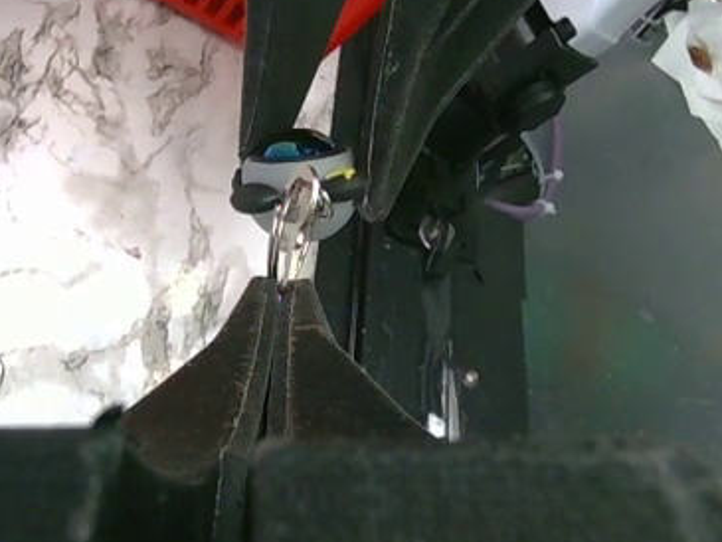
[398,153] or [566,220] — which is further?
[566,220]

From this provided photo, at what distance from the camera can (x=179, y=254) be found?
16.97 inches

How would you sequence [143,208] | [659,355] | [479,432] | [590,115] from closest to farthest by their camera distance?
[143,208] → [479,432] → [659,355] → [590,115]

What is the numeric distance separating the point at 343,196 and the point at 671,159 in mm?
642

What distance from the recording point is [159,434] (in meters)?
0.08

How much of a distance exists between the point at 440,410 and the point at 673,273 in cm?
28.3

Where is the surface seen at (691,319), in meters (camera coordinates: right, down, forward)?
(0.263, 0.037, 0.639)

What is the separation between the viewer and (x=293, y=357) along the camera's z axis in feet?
0.34

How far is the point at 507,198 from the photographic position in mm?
584

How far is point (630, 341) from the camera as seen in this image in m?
0.59

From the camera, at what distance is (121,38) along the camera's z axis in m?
0.47

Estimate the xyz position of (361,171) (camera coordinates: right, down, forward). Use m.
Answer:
(0.000, -0.022, 0.167)

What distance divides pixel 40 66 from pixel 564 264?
0.39 metres

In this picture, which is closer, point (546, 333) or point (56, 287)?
point (56, 287)

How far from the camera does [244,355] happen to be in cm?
10.5

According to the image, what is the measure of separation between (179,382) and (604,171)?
2.041 ft

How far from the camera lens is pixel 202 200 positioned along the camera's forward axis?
0.45m
